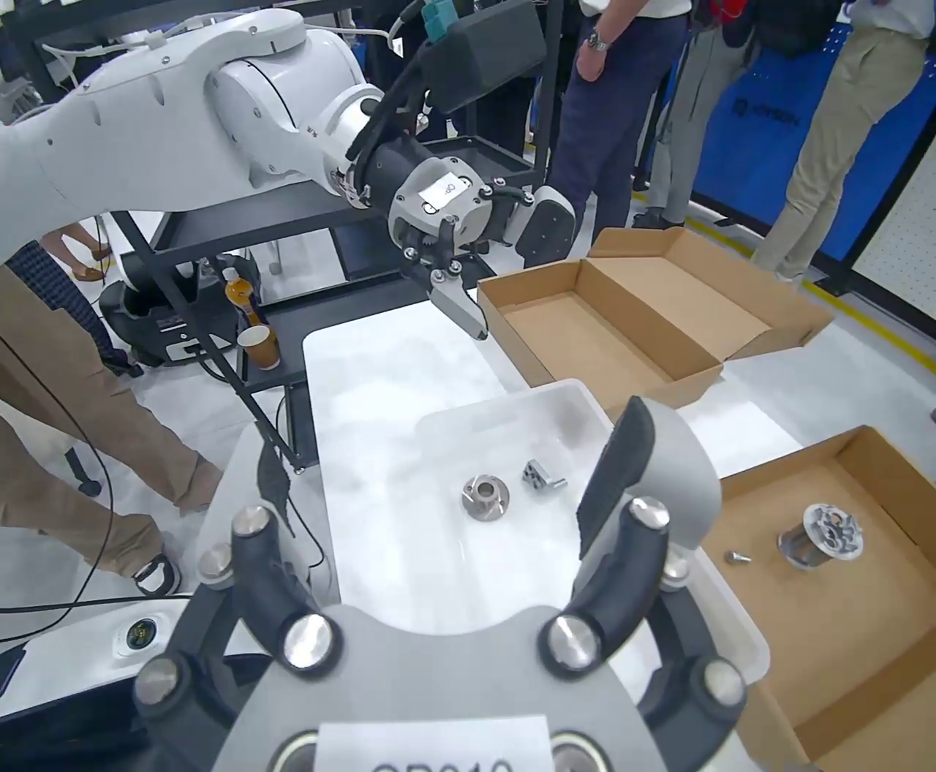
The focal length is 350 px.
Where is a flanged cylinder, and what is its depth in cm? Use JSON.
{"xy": [817, 538], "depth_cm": 31.1}
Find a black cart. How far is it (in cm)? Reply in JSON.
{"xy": [241, 218], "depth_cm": 68.9}
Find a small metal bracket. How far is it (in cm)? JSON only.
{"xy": [543, 477], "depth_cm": 40.3}
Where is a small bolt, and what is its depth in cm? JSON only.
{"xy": [736, 557], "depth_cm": 35.1}
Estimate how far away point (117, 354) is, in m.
1.432
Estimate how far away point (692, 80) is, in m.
1.334
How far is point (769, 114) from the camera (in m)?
1.524
